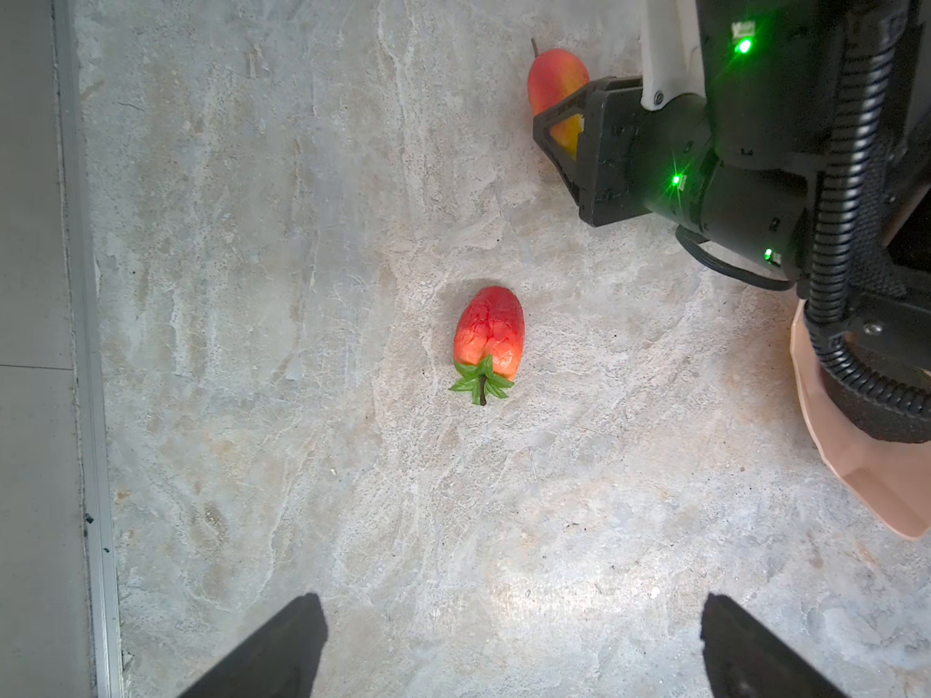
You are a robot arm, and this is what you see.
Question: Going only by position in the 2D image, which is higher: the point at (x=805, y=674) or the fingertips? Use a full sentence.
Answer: The fingertips are higher in the 2D image.

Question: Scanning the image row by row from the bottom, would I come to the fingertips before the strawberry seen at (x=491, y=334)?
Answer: Yes.

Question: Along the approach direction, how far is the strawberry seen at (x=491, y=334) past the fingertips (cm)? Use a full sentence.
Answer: To be level with the strawberry seen at (x=491, y=334), the gripper must still advance 19.5 cm.

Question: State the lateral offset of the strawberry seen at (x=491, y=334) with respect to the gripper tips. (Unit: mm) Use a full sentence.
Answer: Lining my fingers up with the strawberry seen at (x=491, y=334) takes a sideways move of 14 mm left.

